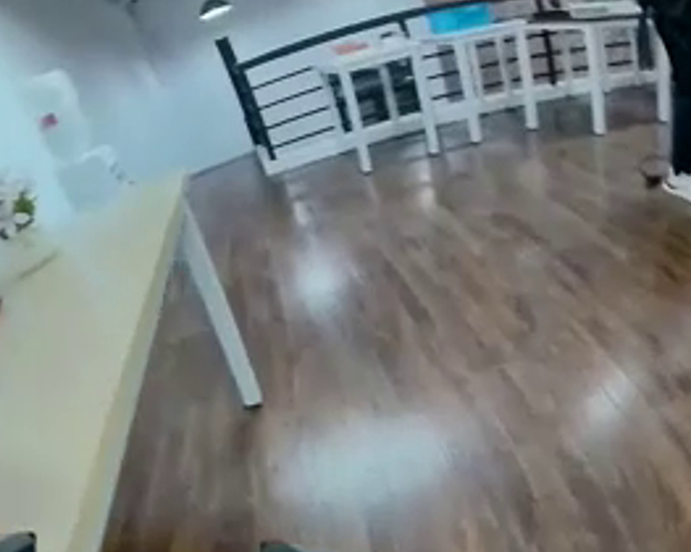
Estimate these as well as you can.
1. i need the depth for the spot at 392,282
Reply in plain English.
172.4 centimetres or so.
2. Taking depth into account, what's the distance between the spot at 56,466 and the spot at 27,274? Reply in plain English.
I'd say 54.7 centimetres.
3. The spot at 440,164 from the spot at 19,251, distance? Reply in plain English.
Around 263.8 centimetres.
